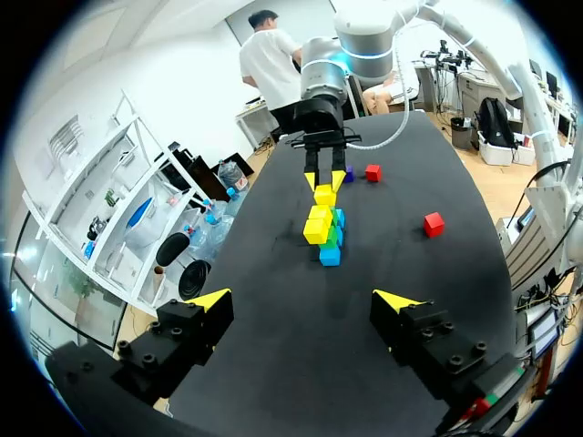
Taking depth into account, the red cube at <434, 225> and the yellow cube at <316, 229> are 8.3 in apart.
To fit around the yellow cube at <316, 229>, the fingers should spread 1.5 in.
